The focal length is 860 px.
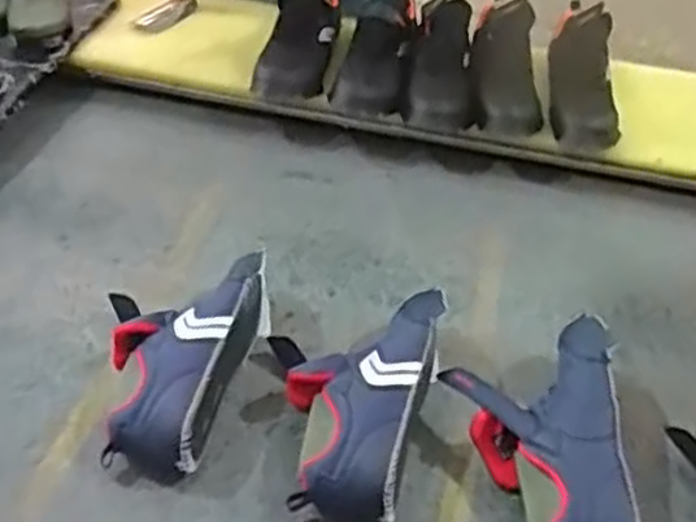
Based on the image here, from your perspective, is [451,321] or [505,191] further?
[505,191]

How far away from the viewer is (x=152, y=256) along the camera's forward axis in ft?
3.241

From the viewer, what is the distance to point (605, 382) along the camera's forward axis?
78.9 cm

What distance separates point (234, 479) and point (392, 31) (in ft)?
2.230

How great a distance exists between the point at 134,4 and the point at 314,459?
871mm

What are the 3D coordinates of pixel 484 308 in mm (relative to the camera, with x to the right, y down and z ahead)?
(156, 54, 988)

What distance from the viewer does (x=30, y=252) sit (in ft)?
3.185

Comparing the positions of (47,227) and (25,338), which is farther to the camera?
(47,227)

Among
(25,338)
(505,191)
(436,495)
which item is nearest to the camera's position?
(436,495)

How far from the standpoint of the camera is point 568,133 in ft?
3.738

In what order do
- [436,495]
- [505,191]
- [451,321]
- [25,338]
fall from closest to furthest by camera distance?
[436,495] < [25,338] < [451,321] < [505,191]

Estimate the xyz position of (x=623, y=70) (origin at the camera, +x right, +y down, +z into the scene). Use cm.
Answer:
(39.4, -27.2, 124.4)

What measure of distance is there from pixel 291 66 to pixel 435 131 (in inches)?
8.44

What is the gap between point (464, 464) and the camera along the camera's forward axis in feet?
2.656

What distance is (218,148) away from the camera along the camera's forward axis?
1.147 m

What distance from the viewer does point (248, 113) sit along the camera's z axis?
1.199m

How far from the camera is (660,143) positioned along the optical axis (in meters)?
1.177

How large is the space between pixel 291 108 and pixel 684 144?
537 mm

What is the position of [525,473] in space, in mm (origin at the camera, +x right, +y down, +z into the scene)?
(157, 189, 776)

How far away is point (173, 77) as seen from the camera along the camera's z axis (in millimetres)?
1205

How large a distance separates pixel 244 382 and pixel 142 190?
339 mm

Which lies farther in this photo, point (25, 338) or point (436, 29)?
point (436, 29)

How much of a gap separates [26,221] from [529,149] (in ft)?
2.132
